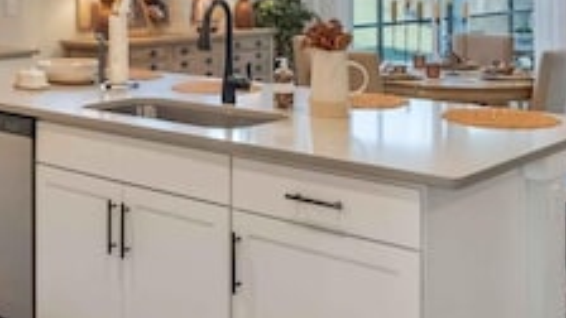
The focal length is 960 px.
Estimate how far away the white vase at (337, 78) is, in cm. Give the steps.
Edge pixels: (337, 49), (337, 117)
Actual span: about 20.4 cm
Span in pixels = 117 - 49 = 68 px
Distance from the camera = focal length * actual span / span in pixels = 960 * 20.4 / 68 = 288.0 cm
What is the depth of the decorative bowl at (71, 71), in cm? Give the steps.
Edge pixels: (37, 64), (98, 65)
Actual span: about 23.8 cm
Span in pixels = sqrt((98 - 37)^2 + (65 - 64)^2) = 61 px
Distance from the camera = focal length * actual span / span in pixels = 960 * 23.8 / 61 = 374.6 cm
